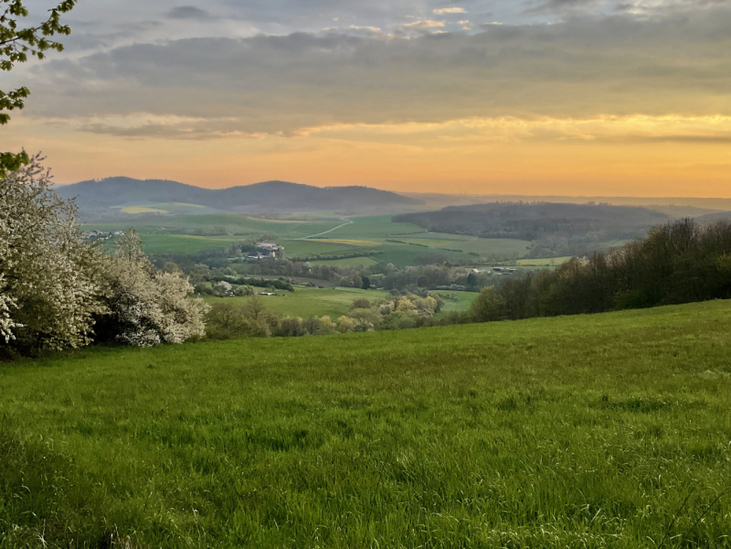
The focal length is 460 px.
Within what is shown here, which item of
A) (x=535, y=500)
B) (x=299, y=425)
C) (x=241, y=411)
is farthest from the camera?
(x=241, y=411)

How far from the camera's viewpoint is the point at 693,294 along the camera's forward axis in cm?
5559

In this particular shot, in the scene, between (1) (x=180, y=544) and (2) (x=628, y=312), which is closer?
(1) (x=180, y=544)

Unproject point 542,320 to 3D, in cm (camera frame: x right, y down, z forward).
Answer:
(1630, 425, 4272)

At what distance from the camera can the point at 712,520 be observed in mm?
4473

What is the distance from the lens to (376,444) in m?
7.65

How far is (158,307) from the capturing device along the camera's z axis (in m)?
35.2

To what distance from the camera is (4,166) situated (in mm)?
8617

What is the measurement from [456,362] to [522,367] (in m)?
3.14

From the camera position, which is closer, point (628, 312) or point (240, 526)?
point (240, 526)

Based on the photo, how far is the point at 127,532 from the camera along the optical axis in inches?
180

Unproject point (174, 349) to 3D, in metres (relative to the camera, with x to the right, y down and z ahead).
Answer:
(-13.17, 5.19, 31.89)

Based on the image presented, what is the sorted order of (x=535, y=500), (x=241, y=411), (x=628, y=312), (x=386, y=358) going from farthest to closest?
(x=628, y=312) → (x=386, y=358) → (x=241, y=411) → (x=535, y=500)

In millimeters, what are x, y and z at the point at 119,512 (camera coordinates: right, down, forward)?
(-2609, 2522, 4910)

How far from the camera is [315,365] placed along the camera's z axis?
20.0 metres

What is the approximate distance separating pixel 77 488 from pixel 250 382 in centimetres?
1072

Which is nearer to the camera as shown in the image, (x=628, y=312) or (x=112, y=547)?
(x=112, y=547)

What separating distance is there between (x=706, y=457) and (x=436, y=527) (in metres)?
4.55

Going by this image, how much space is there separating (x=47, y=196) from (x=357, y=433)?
25.1 metres

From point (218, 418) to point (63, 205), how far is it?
75.6 feet

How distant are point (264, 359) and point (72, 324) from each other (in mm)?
11489

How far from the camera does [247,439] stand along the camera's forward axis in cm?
827

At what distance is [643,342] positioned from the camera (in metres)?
21.9
